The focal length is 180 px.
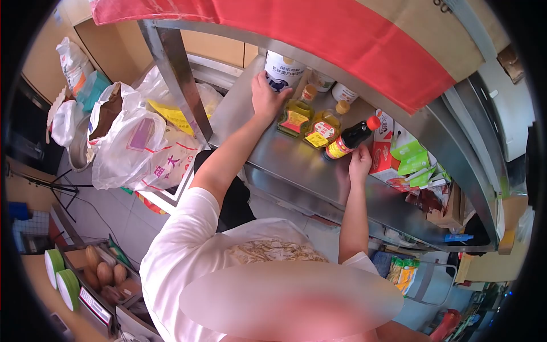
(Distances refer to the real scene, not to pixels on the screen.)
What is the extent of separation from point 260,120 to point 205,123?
0.500 ft

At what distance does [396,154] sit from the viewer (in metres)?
0.460

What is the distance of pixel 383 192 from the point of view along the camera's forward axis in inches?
24.52

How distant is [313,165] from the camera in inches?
24.02

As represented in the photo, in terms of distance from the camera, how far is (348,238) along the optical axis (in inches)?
17.65

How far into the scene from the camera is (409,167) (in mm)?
427

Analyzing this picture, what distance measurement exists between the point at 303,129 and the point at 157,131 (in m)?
0.467

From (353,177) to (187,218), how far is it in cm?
47.5

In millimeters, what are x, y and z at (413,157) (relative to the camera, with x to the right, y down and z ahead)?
(448, -28, 425)

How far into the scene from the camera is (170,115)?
556 mm

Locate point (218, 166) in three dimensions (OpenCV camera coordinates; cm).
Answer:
(-12.5, -0.1, 38.7)

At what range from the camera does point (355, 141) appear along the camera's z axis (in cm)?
42.7

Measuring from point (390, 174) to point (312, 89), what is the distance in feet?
1.323

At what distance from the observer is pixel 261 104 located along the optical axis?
1.588 feet

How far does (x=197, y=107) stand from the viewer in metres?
0.350

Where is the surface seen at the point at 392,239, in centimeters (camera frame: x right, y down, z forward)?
(87.9, 53.6, 98.5)
